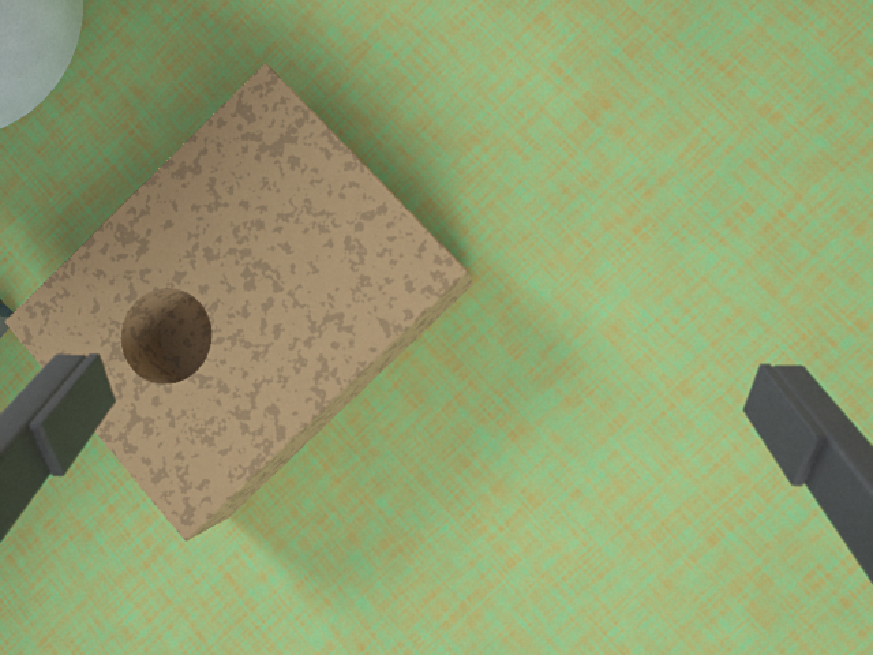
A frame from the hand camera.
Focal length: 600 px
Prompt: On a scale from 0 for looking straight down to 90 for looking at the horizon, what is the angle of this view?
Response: 7 deg.

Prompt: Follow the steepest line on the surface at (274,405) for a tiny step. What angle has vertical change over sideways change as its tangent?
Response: 0 deg.

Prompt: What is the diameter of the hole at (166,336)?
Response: 1.1 inches.

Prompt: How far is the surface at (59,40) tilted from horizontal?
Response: 71 deg.

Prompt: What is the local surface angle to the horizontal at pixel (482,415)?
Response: 0 deg.

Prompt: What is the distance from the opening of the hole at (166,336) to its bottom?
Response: 0.8 inches.

